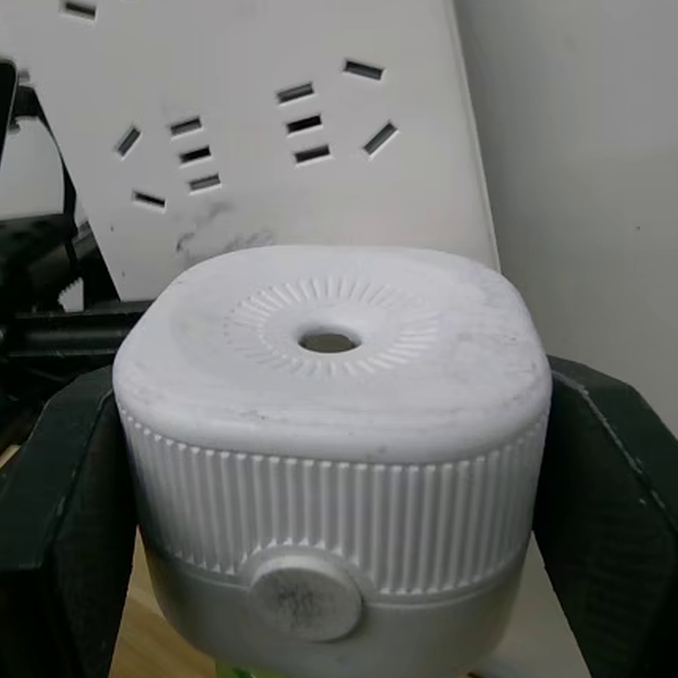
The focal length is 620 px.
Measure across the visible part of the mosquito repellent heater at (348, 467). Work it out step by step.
Physical size ≈ 5.0 cm
Edge pixels: (132, 467), (539, 467)
Size in the image = 539 - 132 = 407 px
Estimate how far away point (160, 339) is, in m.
0.09
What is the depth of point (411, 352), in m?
0.08
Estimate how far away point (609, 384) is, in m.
0.08
